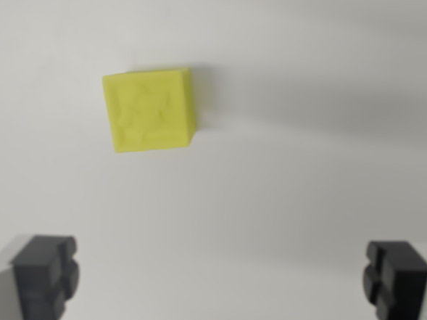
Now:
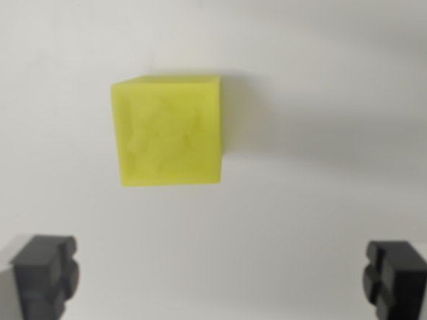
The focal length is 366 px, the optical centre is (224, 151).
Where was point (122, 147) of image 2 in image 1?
[113, 123]
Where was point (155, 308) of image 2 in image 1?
[152, 261]
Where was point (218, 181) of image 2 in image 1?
[188, 145]
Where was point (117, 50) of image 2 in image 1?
[107, 52]
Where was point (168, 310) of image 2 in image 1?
[163, 262]
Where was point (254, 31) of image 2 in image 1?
[212, 30]
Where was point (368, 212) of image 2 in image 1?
[317, 170]
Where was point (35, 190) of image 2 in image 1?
[51, 168]
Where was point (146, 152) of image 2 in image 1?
[131, 126]
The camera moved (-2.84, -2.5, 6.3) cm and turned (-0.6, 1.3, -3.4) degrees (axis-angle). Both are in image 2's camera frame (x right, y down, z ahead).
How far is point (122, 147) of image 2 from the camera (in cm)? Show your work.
Same point in image 1: (113, 123)
Lens distortion: small
Without the rotation = (113, 123) rotated by (0.6, -1.3, 3.4) degrees = (106, 112)
Parallax in y = 112 - 147 = -35 px
Pixels from centre = 112 - 151 = -39 px
Depth = (focal length · move down - pixels from centre · move ahead) / parallax = (366 · (-2.5) - (-39) · 6.3) / (-35) = (-915 - (-245.7)) / (-35) = -669.3 / (-35) = 19.1 cm
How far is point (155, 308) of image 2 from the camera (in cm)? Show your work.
Same point in image 1: (152, 261)
Lens distortion: small
Without the rotation = (152, 261) rotated by (0.6, -1.3, 3.4) degrees = (137, 253)
Parallax in y = 253 - 308 = -55 px
Pixels from centre = 253 - 151 = 102 px
Depth = (focal length · move down - pixels from centre · move ahead) / parallax = (366 · (-2.5) - 102 · 6.3) / (-55) = (-915 - 642.6) / (-55) = -1557.6 / (-55) = 28.3 cm
